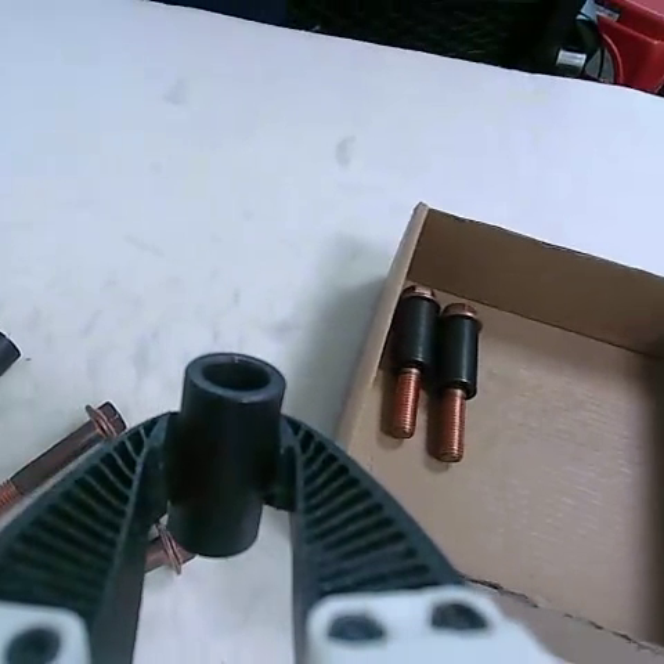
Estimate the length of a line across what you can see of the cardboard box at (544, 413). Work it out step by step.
True size: about 14.4 cm
Endpoints: (492, 589), (592, 258)
Apparent size = sqrt((592 - 492)^2 + (589 - 258)^2) = 346 px
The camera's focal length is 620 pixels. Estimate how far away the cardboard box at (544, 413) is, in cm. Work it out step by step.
Depth = focal length * true size / apparent size = 620 * 14.4 / 346 = 25.8 cm
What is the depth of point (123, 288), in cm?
31.3
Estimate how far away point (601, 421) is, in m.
0.279
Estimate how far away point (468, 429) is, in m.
0.274
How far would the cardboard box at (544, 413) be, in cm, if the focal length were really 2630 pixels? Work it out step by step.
Depth = focal length * true size / apparent size = 2630 * 14.4 / 346 = 109.5 cm
